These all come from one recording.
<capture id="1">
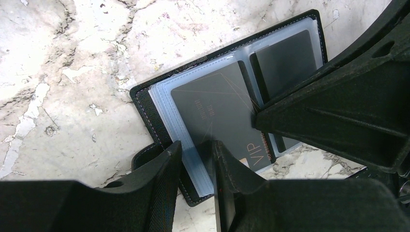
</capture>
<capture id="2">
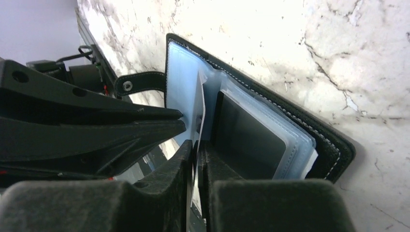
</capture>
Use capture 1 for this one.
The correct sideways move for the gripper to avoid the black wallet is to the right.
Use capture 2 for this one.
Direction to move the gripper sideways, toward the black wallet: right.
